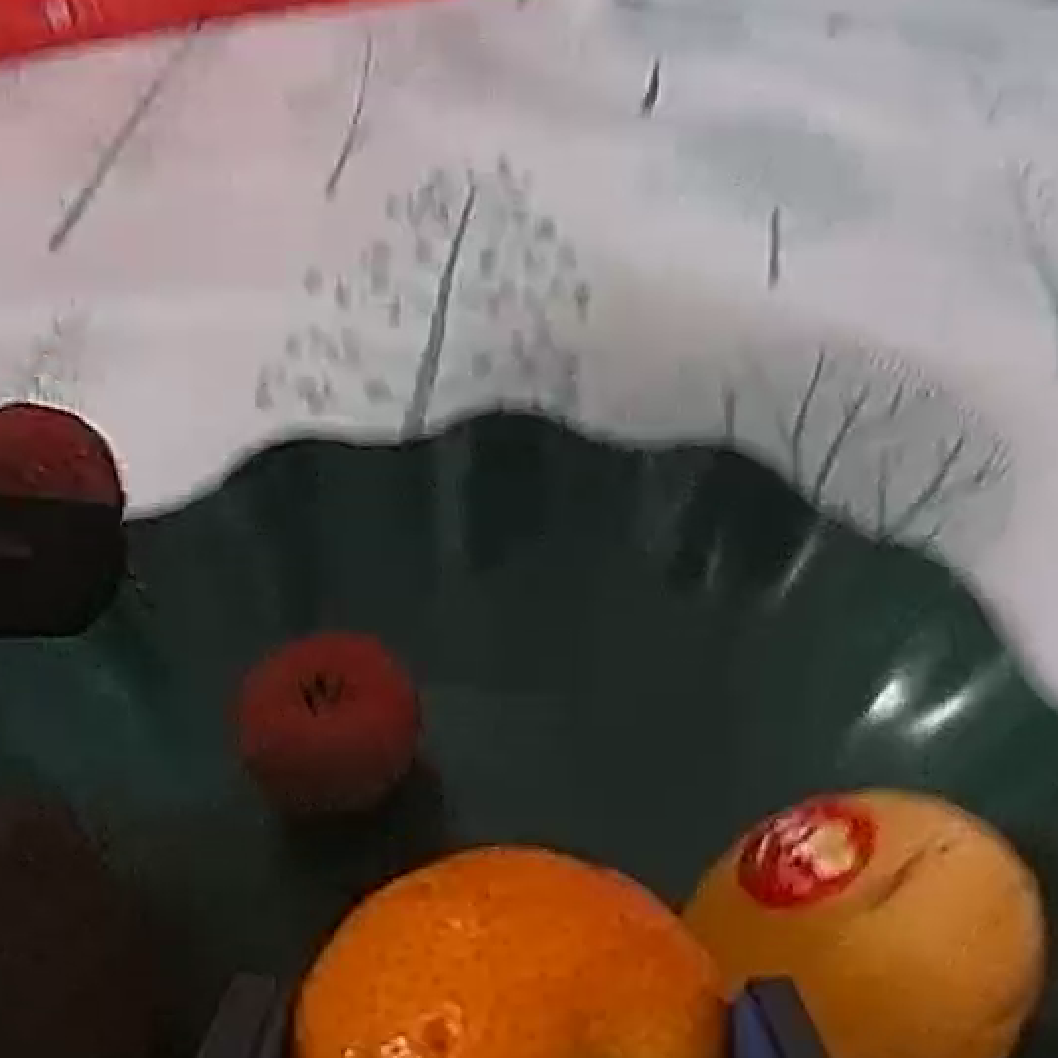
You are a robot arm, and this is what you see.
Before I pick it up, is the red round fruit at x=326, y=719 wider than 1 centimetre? yes
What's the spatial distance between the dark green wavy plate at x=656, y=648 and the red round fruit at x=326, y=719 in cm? The vector from the dark green wavy plate at x=656, y=648 to the red round fruit at x=326, y=719 has a length of 6.4 centimetres.
